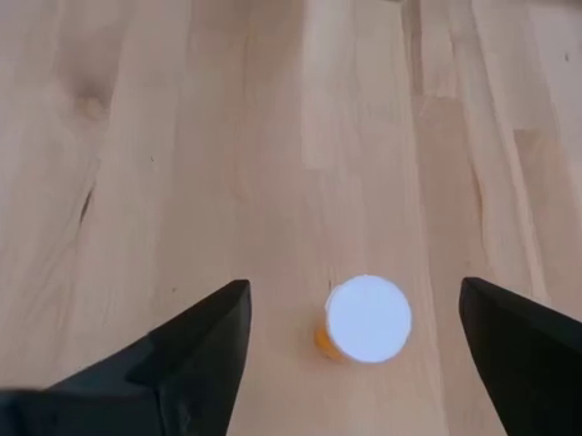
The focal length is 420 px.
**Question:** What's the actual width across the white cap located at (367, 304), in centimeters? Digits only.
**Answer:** 4.5

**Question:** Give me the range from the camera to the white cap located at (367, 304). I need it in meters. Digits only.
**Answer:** 0.218

